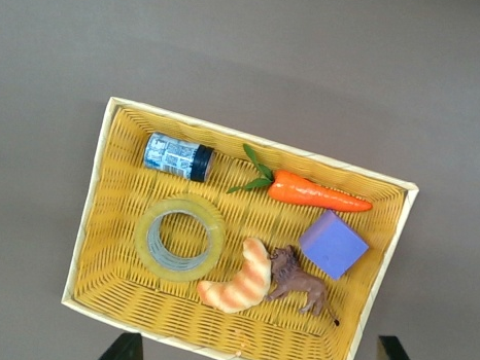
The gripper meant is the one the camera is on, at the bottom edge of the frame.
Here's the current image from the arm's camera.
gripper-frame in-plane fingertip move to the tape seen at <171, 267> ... 0.143 m left / 0.072 m down.
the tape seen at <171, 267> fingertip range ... 0.393 m.
